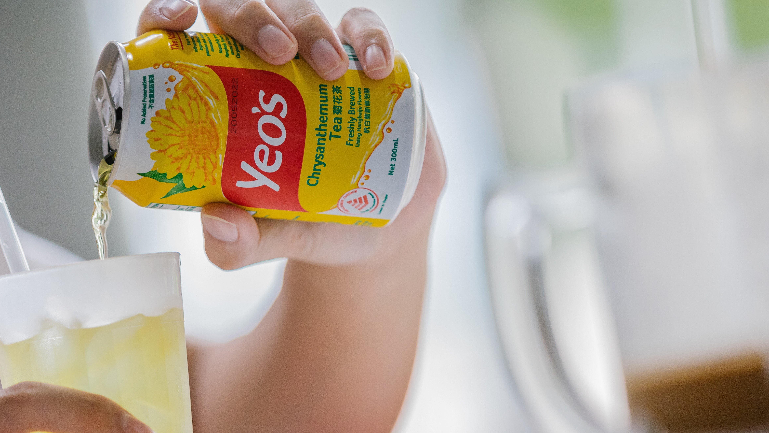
1. What's the camera's distance to the yeo's chrysanthemum tea can at (253, 131)? Reply in plain English.
About 369 millimetres from the camera.
2. What's the end-to-end length of the yeo's chrysanthemum tea can at (253, 131)? Reply in plain English.
I'd put the yeo's chrysanthemum tea can at (253, 131) at 113 millimetres.
